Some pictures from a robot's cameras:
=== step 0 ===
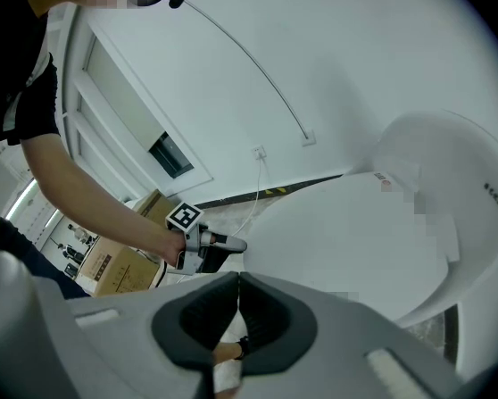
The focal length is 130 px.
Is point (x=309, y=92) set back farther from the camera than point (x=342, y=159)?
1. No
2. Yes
1
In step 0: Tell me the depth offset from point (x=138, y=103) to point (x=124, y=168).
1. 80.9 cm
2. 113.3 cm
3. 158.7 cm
1
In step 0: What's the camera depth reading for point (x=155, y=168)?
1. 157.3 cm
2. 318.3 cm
1
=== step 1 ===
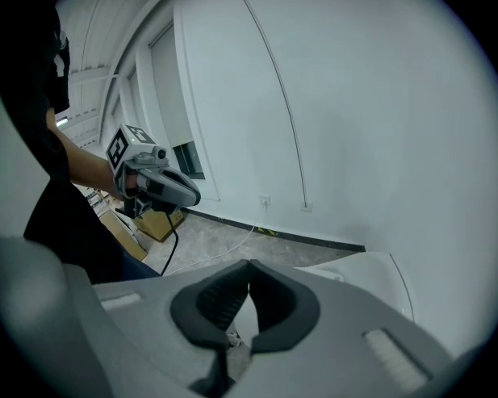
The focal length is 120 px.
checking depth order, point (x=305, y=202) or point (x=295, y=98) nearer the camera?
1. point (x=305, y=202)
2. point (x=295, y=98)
2
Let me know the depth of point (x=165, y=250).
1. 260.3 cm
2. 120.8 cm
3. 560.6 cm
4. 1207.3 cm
2
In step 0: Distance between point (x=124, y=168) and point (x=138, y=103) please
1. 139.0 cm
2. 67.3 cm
1
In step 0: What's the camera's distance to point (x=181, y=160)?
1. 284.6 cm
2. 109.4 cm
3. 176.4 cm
3
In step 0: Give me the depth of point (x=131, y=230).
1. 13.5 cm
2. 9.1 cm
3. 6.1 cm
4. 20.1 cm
4
